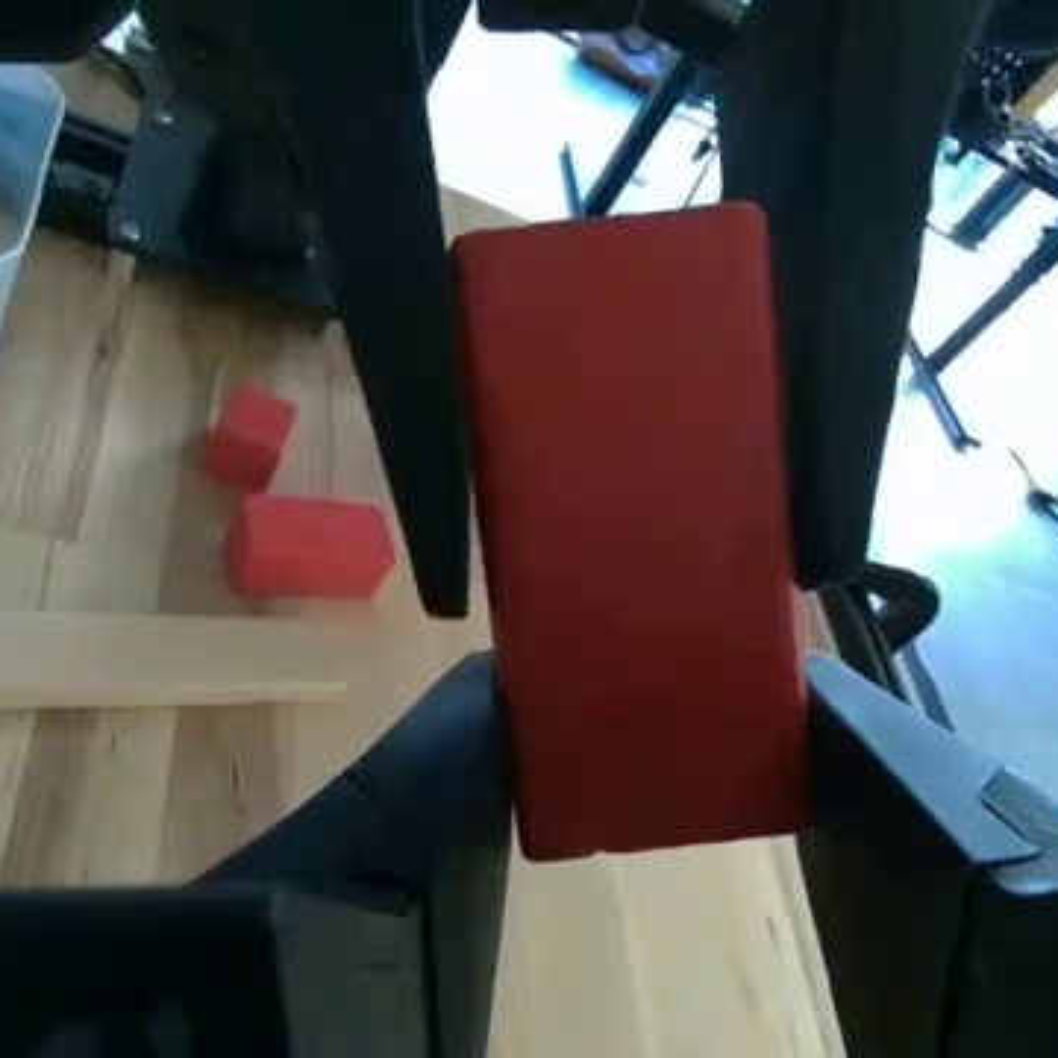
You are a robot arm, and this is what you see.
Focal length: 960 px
**Were the small plain-wood block seen at <69, 659> and the red block seen at <310, 545> swapped, would the camera then see the red block seen at <310, 545> to the right or left of the small plain-wood block seen at <69, 659>?**
left

**If a depth cutoff kept only the closer of the small plain-wood block seen at <69, 659> and the wood block seen at <615, 307>, would the small plain-wood block seen at <69, 659> be cut out?**
yes

**Which should a helper touch first if told to work through the objects from right to left in this photo, the small plain-wood block seen at <69, 659> or the wood block seen at <615, 307>?**
the wood block

**Is it wrong to say that the wood block seen at <615, 307> sits left of the red block seen at <310, 545> from the camera's point of view?**
yes

**If the two objects were slid sideways until they lined up along the camera's line of sight, which would be blocked from view, the wood block seen at <615, 307> or the small plain-wood block seen at <69, 659>?**
the small plain-wood block

